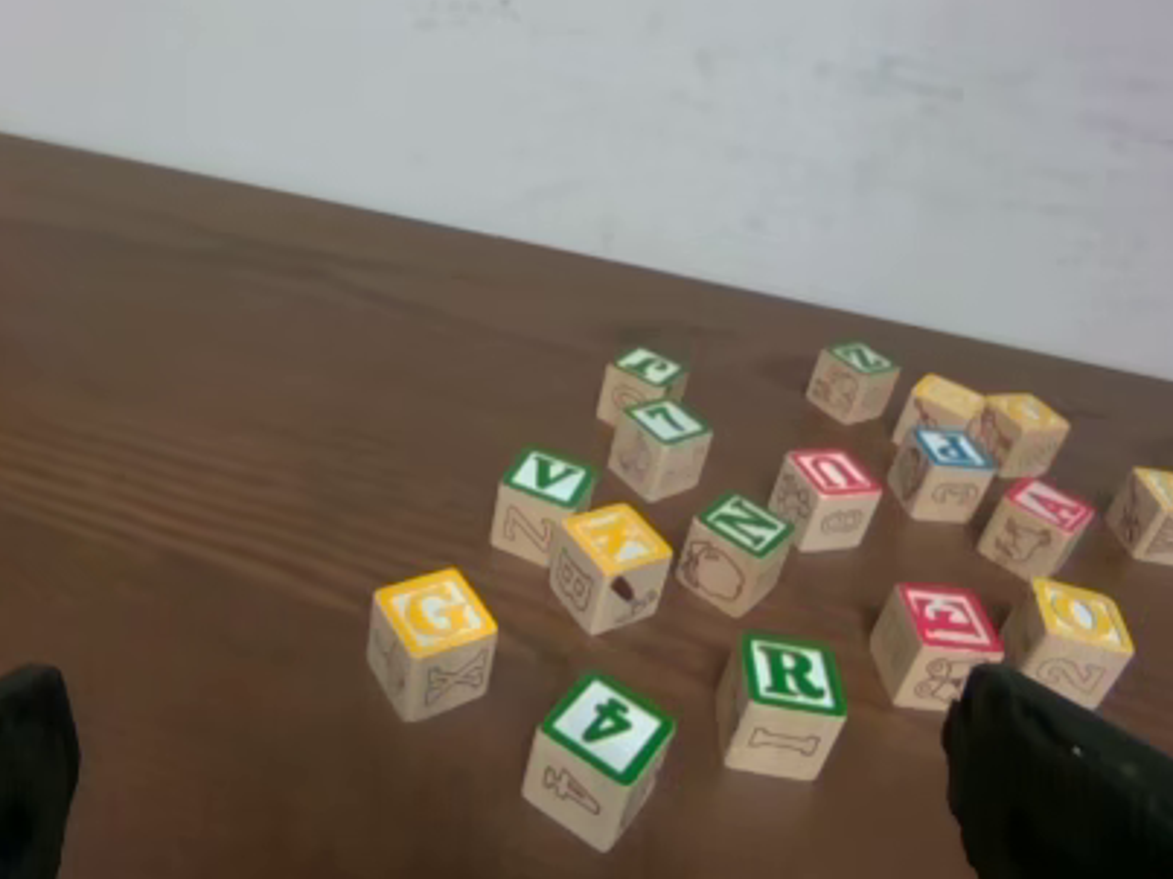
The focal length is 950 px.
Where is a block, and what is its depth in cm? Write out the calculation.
Location: (603, 734)
Edge pixels: (556, 818), (636, 697)
Size in pixels = √((636 - 556)² + (818 - 697)²) = 145 px
Real size ≈ 4.0 cm
Depth = focal length · real size / size in pixels = 950 · 4.0 / 145 = 26.2 cm
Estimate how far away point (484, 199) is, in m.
0.624
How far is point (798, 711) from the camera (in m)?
0.278
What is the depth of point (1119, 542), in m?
0.425
